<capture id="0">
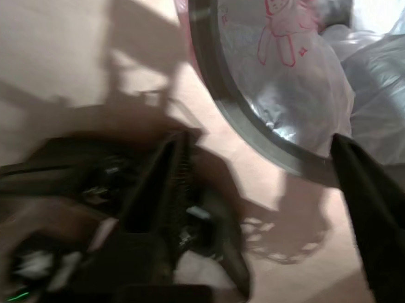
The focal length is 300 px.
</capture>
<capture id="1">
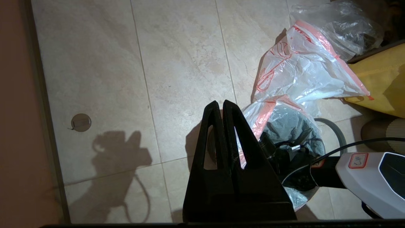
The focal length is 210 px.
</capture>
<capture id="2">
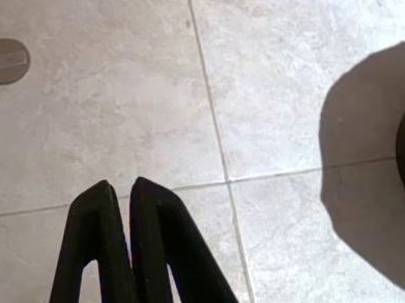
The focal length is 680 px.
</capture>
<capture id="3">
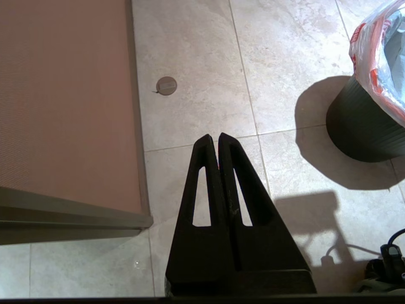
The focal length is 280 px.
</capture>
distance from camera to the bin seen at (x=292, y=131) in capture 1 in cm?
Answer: About 53.7 centimeters.
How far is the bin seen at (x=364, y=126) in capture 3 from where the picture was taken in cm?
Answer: About 56.9 centimeters.
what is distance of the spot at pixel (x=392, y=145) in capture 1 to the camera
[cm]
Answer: About 76.3 centimeters.
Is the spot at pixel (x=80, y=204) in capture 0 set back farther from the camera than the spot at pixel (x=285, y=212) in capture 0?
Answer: No.
